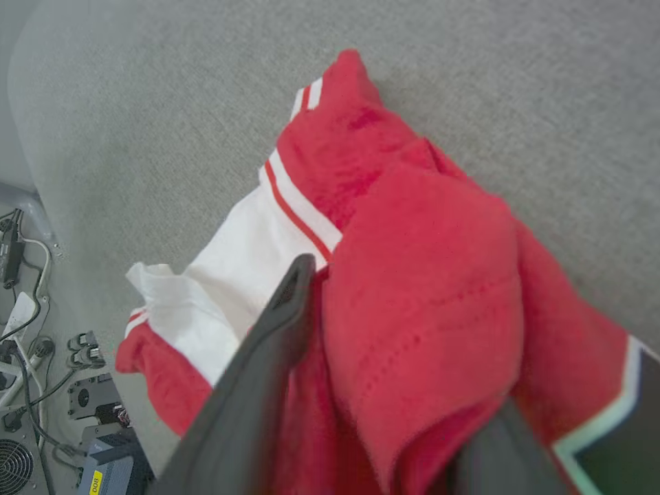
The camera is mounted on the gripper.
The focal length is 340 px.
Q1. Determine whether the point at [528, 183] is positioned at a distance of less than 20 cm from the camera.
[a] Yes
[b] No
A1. [a] Yes

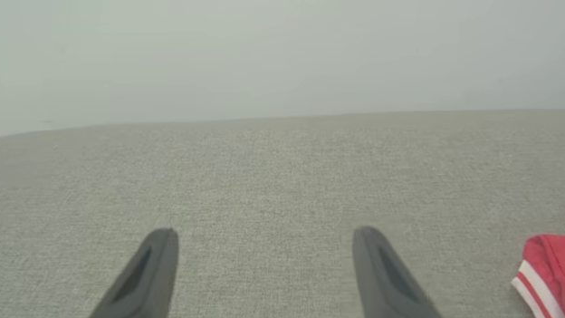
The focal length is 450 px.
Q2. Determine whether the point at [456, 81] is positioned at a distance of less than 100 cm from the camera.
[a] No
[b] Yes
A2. [b] Yes

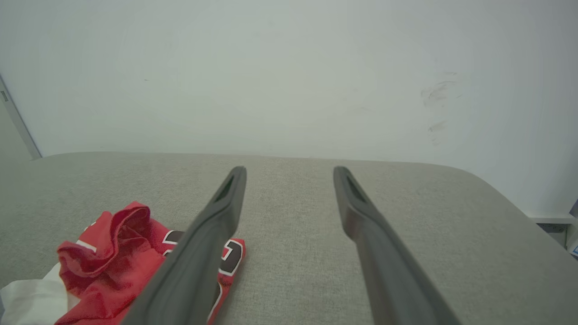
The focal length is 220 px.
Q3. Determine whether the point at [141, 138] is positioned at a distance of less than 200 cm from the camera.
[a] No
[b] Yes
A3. [b] Yes

